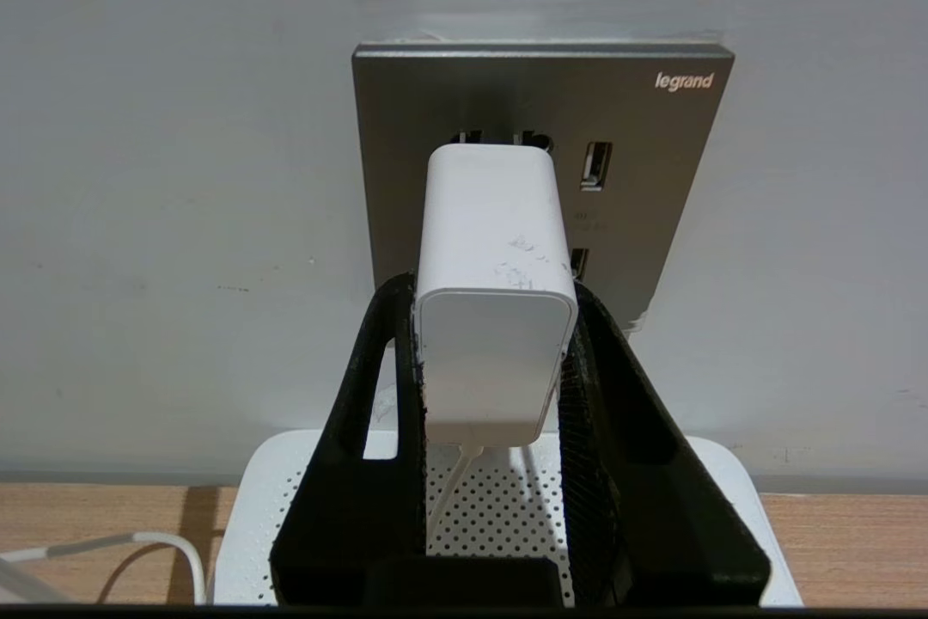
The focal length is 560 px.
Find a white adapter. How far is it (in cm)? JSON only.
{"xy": [487, 370], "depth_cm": 11.7}
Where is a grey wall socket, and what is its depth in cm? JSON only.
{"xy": [659, 189], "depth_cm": 14.4}
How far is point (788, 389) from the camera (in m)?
0.209
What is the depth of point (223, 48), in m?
0.131
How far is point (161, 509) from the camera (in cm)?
24.9
